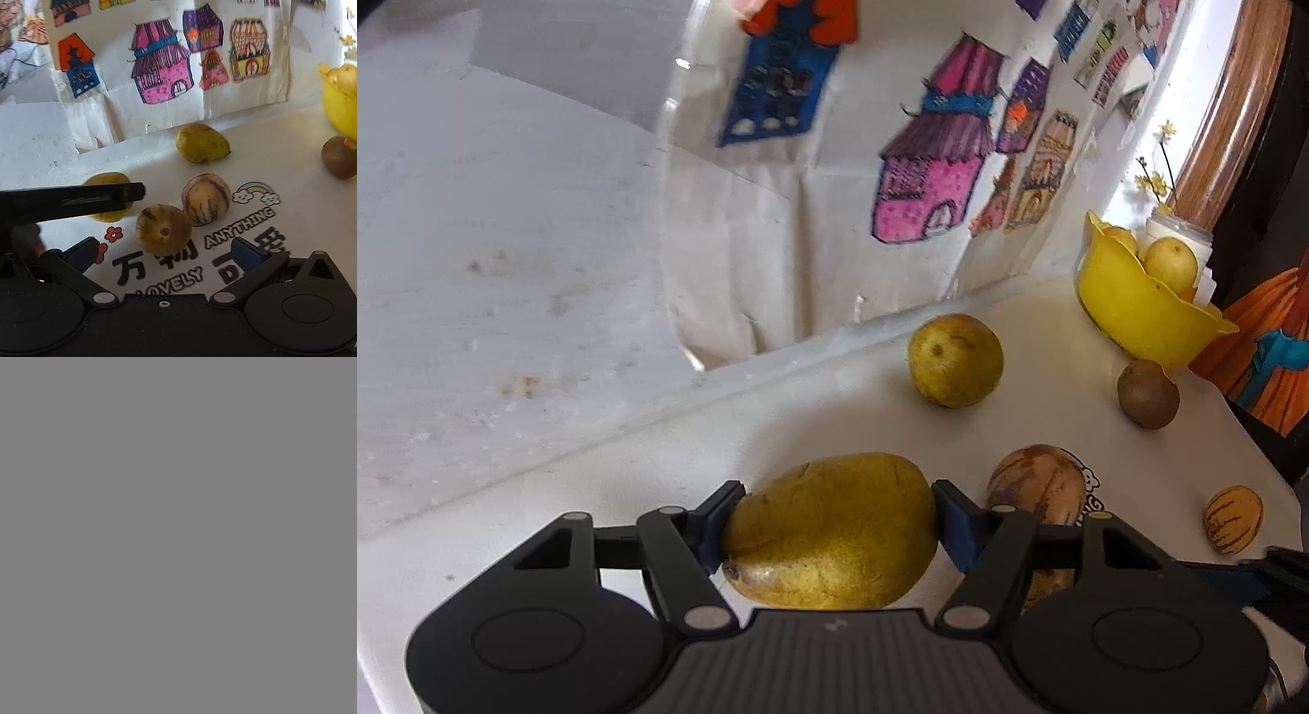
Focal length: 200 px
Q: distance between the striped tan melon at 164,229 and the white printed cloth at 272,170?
distance from the striped tan melon at 164,229 to the white printed cloth at 272,170 is roughly 17.1 centimetres

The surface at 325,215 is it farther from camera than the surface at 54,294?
Yep

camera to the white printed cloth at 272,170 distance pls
In this image, the depth of the white printed cloth at 272,170 is roughly 25.5 centimetres.

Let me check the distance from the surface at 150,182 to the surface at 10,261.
The Euclidean distance from the surface at 150,182 to the surface at 10,261 measures 20.9 centimetres.

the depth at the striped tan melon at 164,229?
Measured from the camera, the striped tan melon at 164,229 is 17.0 centimetres away.

